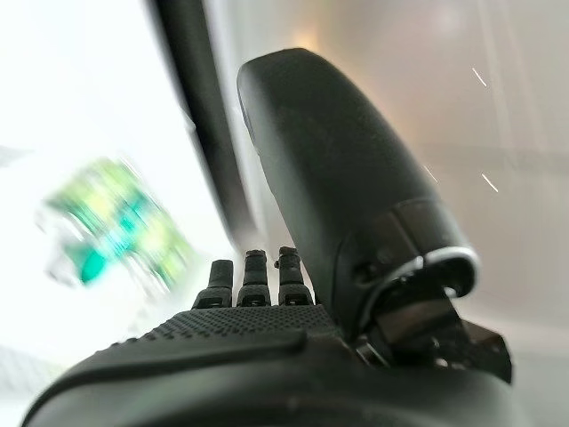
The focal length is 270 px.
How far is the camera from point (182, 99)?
38.1 cm

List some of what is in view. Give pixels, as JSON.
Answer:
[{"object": "green cans", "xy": [116, 231]}]
